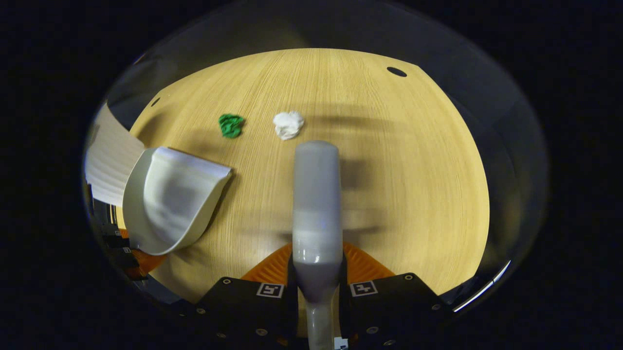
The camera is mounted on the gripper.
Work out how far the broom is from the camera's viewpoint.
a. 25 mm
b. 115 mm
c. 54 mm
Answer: b
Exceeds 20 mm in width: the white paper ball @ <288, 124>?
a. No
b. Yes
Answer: b
